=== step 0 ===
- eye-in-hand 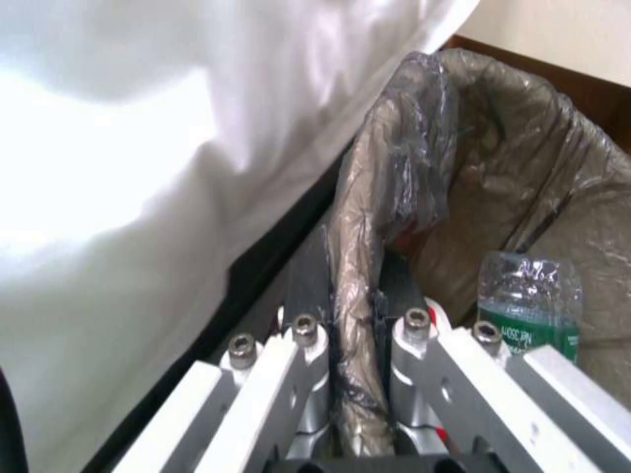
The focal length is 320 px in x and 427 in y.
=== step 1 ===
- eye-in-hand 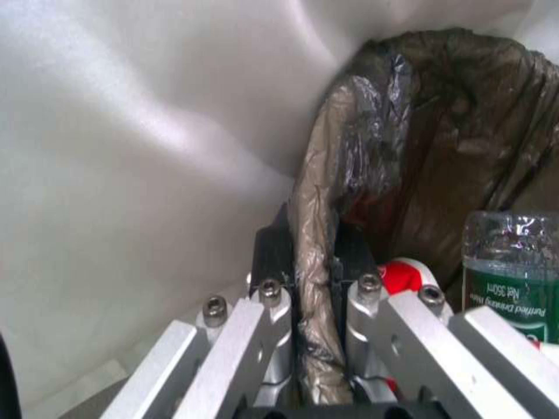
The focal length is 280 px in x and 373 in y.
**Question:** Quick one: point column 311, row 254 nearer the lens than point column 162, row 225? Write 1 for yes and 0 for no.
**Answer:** 1

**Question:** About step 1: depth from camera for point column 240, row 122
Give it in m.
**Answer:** 0.152 m

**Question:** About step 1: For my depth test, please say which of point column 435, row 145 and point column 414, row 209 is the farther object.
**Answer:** Point column 414, row 209

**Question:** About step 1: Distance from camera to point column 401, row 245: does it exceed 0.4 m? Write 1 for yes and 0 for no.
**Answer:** 0

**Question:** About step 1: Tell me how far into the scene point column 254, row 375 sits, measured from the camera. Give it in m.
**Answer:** 0.080 m

